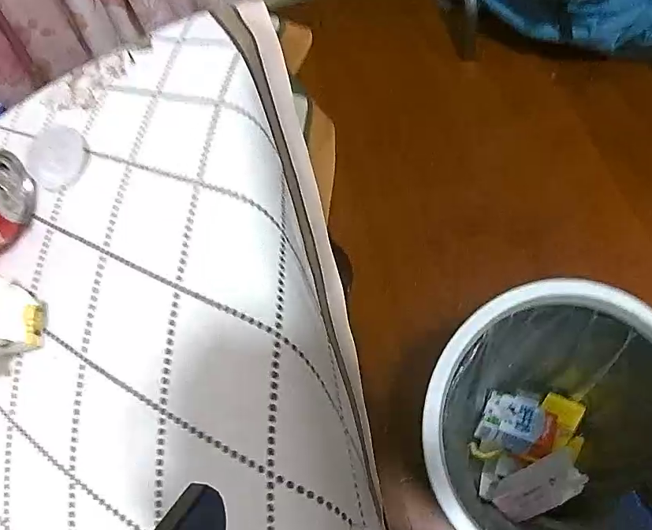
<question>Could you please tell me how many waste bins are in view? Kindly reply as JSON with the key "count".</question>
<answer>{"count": 1}</answer>
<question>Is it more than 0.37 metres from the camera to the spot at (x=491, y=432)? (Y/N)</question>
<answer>Y.</answer>
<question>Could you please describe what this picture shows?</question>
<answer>A table with a white checked cover holds a few small items at its left side, and a lined bin with some rubbish in it stands on the brown floor to the right.</answer>
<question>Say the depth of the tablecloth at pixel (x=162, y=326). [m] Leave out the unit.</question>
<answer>0.23</answer>
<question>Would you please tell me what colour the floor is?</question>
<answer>The floor is reddish-brown.</answer>
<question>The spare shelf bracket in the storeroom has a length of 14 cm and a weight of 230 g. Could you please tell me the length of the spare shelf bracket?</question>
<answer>It is 14 cm.</answer>
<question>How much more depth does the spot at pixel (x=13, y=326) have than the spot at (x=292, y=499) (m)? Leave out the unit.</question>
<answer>0.07</answer>
